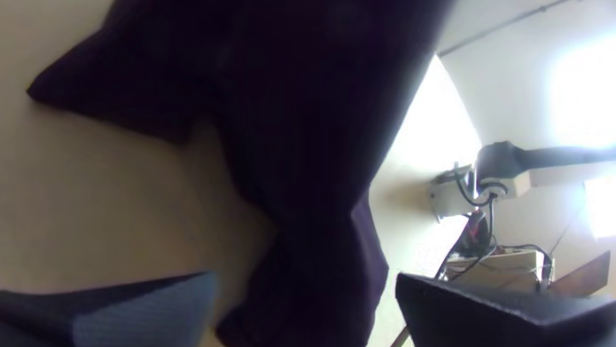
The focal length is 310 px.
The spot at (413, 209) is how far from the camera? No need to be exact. Estimated at 0.41 m.
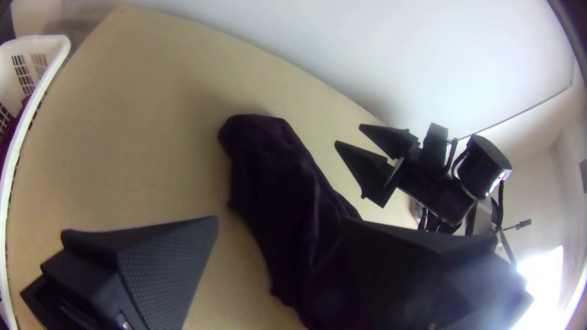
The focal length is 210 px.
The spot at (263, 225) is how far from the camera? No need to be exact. Estimated at 0.31 m.
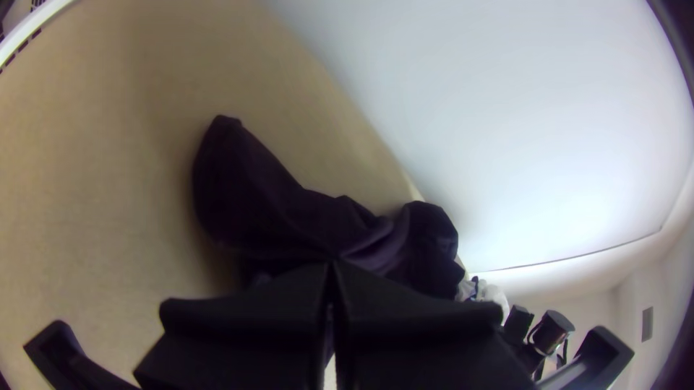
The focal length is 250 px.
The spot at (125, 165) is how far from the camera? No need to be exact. Estimated at 0.14 m.
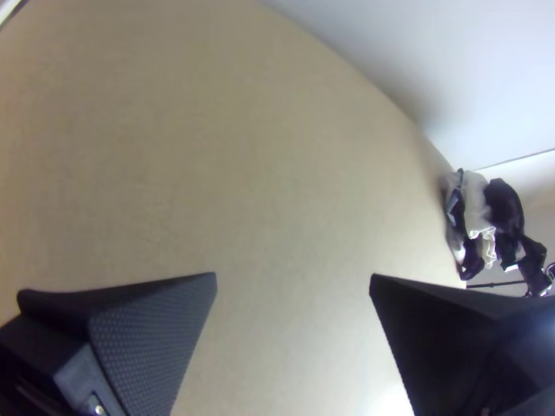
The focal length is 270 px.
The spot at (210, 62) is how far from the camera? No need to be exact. Estimated at 0.29 m.
